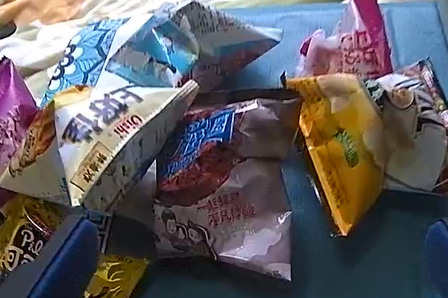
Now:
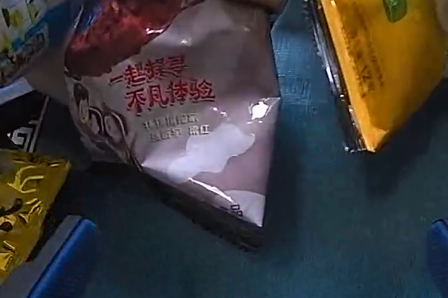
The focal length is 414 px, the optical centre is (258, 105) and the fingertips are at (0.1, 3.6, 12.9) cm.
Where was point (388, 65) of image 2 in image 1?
[350, 189]
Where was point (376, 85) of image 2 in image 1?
[344, 201]
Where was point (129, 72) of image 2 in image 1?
[209, 203]
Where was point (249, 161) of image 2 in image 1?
[280, 247]
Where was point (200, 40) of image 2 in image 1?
[246, 183]
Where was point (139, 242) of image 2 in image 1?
out of view
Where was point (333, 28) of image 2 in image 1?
[318, 168]
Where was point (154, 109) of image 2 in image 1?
[224, 223]
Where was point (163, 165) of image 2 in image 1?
[232, 253]
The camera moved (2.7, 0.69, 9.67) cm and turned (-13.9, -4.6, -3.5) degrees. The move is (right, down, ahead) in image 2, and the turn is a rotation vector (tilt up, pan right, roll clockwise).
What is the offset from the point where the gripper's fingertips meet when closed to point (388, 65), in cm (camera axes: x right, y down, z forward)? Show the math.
Same point in image 1: (350, 189)
Lens distortion: too large to triangulate
Estimated depth ≈ 11.0 cm
Right of the camera ≈ 3.6 cm
Down from the camera ≈ -1.1 cm
From the fingertips = (right, down, depth) − fingertips = (3.6, -1.1, 11.0) − (0.1, 3.6, 12.9) = (3.5, -4.7, -1.9) cm
Would closing now pinch that exact spot? no
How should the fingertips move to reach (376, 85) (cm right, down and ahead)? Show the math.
Same point in image 1: (344, 201)
Lens distortion: too large to triangulate
Estimated depth ≈ 11.2 cm
Right of the camera = (x − centre x) × depth ÷ focal length = (376 − 258) × 11.2 ÷ 414 = 3.2 cm
Down from the camera = (y − centre y) × depth ÷ focal length = (85 − 105) × 11.2 ÷ 414 = -0.5 cm
From the fingertips = (right, down, depth) − fingertips = (3.2, -0.5, 11.2) − (0.1, 3.6, 12.9) = (3.1, -4.1, -1.7) cm
Would closing now pinch that exact spot? no
